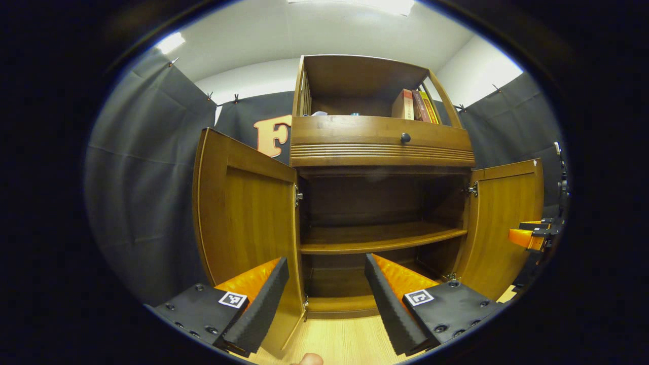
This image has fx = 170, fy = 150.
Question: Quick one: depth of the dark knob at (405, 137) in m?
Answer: 0.361

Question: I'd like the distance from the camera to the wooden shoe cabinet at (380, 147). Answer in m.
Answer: 0.377

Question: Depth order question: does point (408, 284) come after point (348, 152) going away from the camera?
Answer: No

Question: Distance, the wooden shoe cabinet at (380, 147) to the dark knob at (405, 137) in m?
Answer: 0.075

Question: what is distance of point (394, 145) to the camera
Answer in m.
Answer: 0.376

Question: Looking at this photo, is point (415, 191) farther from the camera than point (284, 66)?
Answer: No

